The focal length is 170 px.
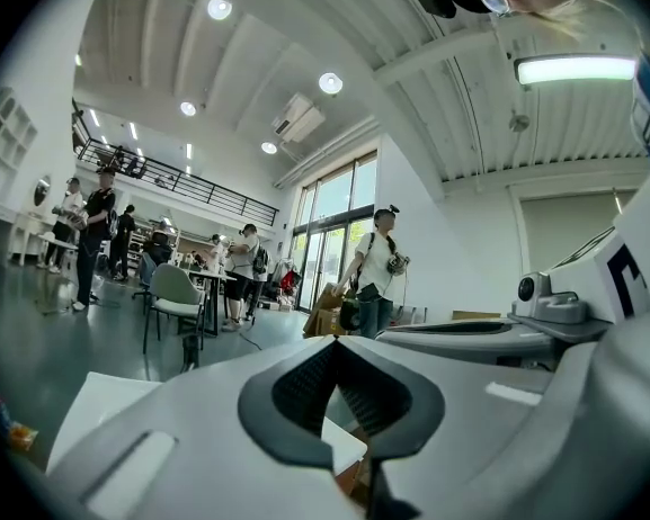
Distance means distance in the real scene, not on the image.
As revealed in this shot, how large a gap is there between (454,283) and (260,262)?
108.88 inches

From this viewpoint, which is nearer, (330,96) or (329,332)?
(329,332)

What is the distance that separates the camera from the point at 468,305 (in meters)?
1.734

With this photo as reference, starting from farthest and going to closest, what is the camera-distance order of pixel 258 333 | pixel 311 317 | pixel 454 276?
pixel 311 317 → pixel 258 333 → pixel 454 276

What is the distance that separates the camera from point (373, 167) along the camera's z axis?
3883 mm

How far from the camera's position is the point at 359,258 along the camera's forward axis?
64.33 inches

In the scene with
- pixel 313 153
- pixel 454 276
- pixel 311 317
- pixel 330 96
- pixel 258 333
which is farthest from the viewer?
pixel 313 153

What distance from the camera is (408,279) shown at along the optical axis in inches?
95.92

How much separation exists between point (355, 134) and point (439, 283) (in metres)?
4.122

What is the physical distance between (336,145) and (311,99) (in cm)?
148.8

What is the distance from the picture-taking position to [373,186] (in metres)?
3.730

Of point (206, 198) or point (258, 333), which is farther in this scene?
point (206, 198)

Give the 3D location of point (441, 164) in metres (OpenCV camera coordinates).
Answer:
(1.611, -1.330, 1.867)

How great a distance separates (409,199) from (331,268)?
238.6 cm

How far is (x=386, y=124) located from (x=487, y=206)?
180.4cm

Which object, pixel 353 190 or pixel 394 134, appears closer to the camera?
pixel 394 134

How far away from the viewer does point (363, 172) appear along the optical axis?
13.460 feet

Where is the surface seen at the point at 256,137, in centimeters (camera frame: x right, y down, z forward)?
(-261.0, -449.1, 523.7)

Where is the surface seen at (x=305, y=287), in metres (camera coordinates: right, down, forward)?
(-0.550, 0.790, 4.820)

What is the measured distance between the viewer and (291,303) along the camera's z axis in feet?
15.555

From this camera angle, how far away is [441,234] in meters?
2.170

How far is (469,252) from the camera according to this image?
183.5 centimetres

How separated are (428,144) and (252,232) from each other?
2704 millimetres
